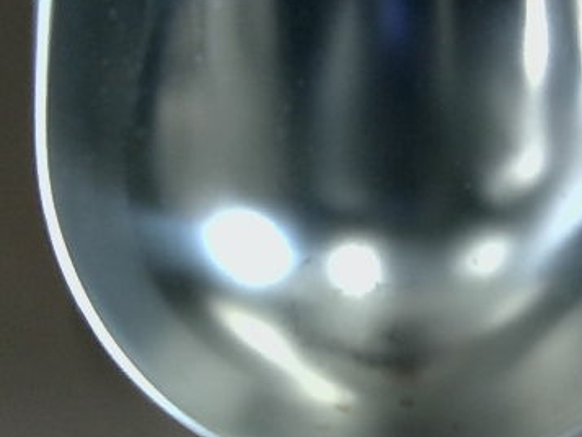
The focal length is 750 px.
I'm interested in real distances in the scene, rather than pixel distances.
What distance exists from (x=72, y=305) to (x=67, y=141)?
0.129ft

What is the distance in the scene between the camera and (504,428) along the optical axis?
0.120m

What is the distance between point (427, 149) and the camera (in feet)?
0.432

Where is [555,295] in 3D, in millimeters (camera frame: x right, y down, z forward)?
(46, 13, 129)

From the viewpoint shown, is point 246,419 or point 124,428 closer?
point 246,419

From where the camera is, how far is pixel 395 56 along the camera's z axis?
0.131 meters

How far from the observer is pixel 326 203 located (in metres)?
0.132

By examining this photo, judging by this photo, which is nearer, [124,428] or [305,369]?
[305,369]

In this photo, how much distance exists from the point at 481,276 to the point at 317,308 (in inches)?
1.15

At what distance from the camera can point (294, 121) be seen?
13.2cm

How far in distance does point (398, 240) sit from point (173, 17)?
0.054m

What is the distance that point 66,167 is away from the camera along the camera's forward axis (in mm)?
131

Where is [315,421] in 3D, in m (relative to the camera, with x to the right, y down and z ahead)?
(0.004, 0.033, 0.120)

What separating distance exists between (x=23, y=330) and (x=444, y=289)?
0.087m

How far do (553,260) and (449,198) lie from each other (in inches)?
0.83

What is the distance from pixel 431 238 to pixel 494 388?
1.09 inches

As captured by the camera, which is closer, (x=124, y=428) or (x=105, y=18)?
(x=105, y=18)

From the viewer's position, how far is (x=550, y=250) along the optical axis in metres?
0.130

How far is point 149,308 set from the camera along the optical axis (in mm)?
128

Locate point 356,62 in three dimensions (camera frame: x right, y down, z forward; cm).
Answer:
(1.1, -2.7, 13.1)

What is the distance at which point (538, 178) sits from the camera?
5.17 inches
